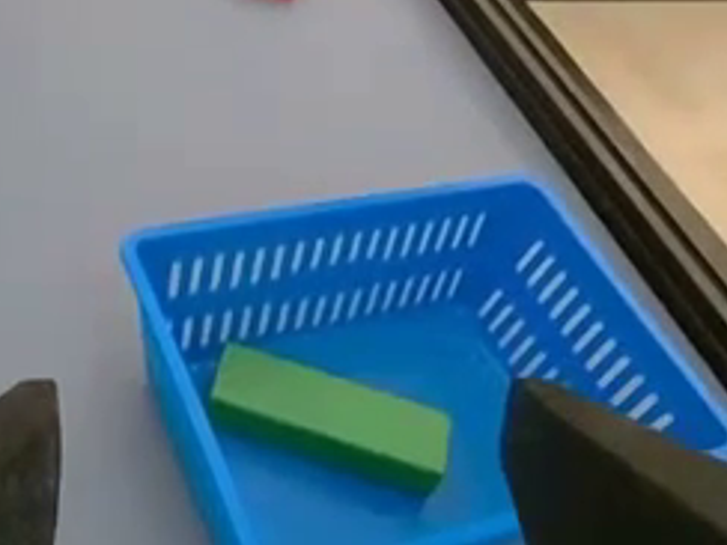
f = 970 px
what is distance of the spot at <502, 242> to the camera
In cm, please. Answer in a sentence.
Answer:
The camera is 34.3 cm from the spot at <502, 242>.
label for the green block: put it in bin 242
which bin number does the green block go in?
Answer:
bin 242
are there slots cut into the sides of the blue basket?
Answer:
yes, rows of slots
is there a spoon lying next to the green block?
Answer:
no, there's no spoon
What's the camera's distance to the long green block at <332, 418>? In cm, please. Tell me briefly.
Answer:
About 29.9 cm from the camera.
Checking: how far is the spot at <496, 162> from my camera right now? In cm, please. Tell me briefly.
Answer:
Depth: 43.3 cm.
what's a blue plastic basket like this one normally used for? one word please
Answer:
storage
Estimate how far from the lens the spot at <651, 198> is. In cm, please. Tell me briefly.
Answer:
Close to 42.4 cm.
